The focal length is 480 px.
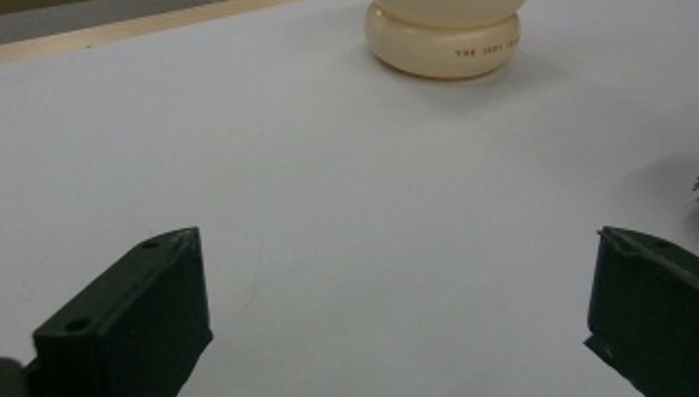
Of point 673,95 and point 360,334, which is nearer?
point 360,334

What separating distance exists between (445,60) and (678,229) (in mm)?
156

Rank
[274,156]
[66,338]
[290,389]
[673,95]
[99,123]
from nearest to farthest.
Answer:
1. [66,338]
2. [290,389]
3. [274,156]
4. [99,123]
5. [673,95]

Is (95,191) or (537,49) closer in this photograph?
(95,191)

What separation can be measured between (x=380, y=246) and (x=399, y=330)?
0.042 metres

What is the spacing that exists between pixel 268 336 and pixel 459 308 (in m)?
0.071

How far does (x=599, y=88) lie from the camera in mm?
313

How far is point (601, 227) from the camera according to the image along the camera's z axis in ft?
0.699

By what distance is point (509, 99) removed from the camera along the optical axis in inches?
11.82

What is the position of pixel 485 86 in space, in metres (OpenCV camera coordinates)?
(0.089, -0.073, 0.313)

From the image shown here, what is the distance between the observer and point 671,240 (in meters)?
0.205

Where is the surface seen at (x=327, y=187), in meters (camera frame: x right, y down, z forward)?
(-0.010, -0.005, 0.231)

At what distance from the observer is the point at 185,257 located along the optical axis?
86 mm

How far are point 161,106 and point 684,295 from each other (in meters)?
0.280

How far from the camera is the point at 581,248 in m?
0.202

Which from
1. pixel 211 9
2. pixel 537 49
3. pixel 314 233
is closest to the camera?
pixel 314 233

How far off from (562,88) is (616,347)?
265 mm

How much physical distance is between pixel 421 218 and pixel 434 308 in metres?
0.050

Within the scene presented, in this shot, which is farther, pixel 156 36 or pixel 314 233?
pixel 156 36

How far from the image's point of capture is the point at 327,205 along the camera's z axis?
0.729 ft

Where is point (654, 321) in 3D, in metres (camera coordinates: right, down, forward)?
(0.050, 0.020, 0.076)

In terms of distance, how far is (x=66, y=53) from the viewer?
0.343 m

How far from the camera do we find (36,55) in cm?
34.1
